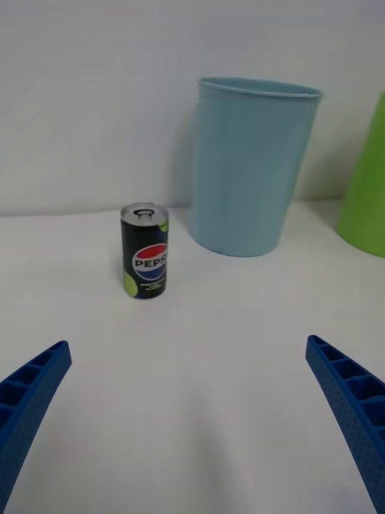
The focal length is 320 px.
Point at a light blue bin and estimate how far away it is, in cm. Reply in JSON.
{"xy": [249, 169], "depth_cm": 39.5}
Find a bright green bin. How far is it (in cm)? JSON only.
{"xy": [365, 193], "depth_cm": 48.7}
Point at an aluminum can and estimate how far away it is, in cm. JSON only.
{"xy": [144, 250], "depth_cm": 33.7}
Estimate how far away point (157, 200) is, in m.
0.579
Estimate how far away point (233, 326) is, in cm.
34.7
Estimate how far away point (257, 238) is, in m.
0.459
